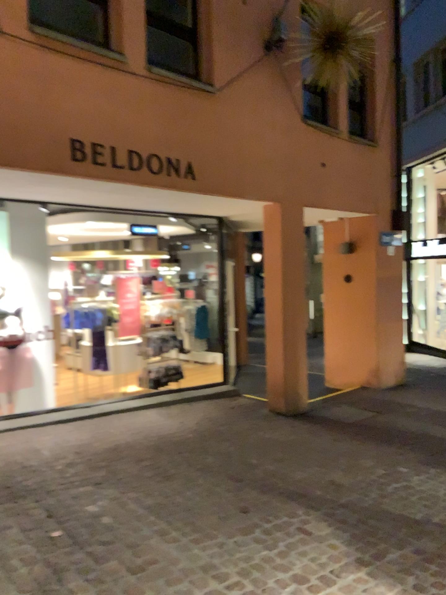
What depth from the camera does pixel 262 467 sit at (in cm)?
421

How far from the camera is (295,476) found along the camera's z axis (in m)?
4.05

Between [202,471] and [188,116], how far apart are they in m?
3.28

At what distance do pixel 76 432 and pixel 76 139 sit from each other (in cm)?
277

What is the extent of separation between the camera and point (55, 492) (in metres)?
3.48

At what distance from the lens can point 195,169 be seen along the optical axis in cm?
488

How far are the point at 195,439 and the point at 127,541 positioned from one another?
2.03m

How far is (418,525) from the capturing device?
3289 millimetres

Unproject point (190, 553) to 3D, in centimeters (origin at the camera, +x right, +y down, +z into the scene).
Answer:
(-18, 147, 279)

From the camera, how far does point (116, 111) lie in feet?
14.0

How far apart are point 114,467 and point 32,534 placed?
1138 mm

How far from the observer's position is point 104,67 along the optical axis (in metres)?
4.19

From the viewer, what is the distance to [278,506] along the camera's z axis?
3.45 m

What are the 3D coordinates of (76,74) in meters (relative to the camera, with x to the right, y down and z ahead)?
(-1.17, -1.74, 4.00)

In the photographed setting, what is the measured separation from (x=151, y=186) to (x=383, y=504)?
3221 millimetres

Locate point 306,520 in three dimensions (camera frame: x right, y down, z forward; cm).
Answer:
(55, 150, 326)

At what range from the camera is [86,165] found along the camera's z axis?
4078 millimetres
